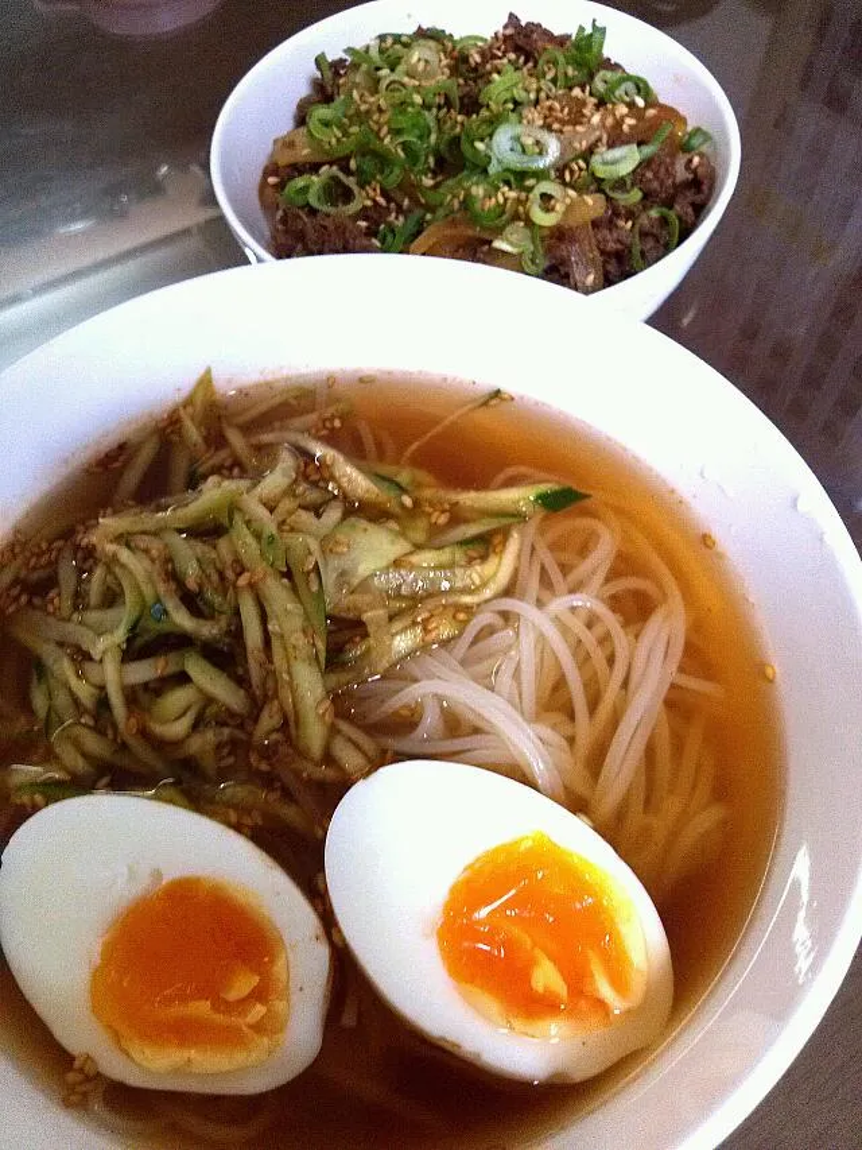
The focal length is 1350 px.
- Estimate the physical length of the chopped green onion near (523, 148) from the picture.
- around 1.3 cm
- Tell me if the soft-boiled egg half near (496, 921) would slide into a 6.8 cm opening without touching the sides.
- yep
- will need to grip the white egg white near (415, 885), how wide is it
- 3.8 cm or so.
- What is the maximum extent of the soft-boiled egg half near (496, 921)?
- My estimate is 5.6 cm.
